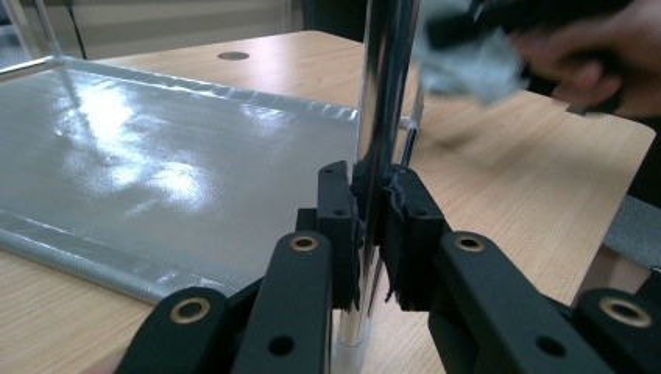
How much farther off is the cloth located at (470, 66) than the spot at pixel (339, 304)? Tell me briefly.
Around 0.177 m deeper.
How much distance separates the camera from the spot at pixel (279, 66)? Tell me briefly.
0.503 m.
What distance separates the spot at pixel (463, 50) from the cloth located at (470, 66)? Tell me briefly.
About 0.014 m apart.
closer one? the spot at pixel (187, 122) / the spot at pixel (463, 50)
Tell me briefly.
The spot at pixel (463, 50) is closer.
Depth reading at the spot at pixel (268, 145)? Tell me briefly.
It's roughly 0.305 m from the lens.
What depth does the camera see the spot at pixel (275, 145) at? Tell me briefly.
0.306 m from the camera.
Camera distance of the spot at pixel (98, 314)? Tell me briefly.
About 0.163 m from the camera.
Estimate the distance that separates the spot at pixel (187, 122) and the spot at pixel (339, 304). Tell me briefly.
It's about 0.304 m.
